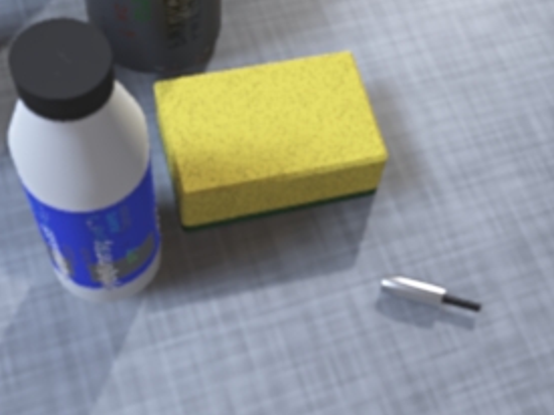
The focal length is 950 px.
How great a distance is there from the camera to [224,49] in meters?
0.474

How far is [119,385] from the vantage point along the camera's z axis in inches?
15.56

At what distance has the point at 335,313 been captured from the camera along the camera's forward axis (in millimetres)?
414

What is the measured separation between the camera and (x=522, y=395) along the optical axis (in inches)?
15.80

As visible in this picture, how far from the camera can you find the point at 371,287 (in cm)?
42.0

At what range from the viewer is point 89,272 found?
0.382 metres

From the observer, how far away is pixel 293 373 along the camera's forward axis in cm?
40.1

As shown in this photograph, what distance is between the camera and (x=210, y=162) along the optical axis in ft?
1.324
